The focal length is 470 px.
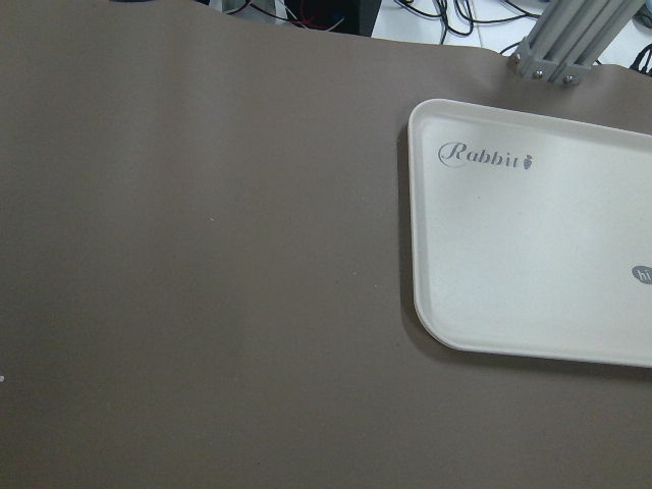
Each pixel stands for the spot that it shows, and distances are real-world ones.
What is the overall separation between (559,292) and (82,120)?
386 mm

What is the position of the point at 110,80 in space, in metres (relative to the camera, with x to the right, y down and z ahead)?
(-0.174, -0.134, 0.380)

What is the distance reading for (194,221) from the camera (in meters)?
0.338

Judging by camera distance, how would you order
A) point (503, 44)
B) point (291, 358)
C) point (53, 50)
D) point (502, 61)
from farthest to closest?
point (503, 44), point (502, 61), point (53, 50), point (291, 358)

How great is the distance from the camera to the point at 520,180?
403 millimetres

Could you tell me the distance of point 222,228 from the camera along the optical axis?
33.9 cm

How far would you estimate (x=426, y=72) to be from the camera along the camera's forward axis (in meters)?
0.444

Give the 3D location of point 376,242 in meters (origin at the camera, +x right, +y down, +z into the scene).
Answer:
(0.037, -0.003, 0.355)

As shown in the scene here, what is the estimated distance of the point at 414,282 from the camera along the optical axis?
13.31 inches

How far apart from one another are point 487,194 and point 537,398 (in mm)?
163

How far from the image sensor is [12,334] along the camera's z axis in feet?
0.936

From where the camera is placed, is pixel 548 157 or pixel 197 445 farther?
pixel 548 157

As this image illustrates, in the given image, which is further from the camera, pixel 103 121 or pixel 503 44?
pixel 503 44

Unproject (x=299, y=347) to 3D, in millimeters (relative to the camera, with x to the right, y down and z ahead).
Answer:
(-18, 66, 311)

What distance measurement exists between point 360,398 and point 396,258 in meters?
0.106

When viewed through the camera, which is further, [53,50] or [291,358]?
[53,50]

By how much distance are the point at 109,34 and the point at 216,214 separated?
0.198 metres

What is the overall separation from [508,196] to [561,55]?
15.7 cm

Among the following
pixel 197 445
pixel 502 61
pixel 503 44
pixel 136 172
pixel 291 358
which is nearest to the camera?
pixel 197 445

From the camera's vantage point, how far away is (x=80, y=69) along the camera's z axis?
381 millimetres

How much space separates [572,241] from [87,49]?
42.8 centimetres

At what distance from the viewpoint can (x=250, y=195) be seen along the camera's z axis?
1.166 feet

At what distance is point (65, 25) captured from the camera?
1.306ft
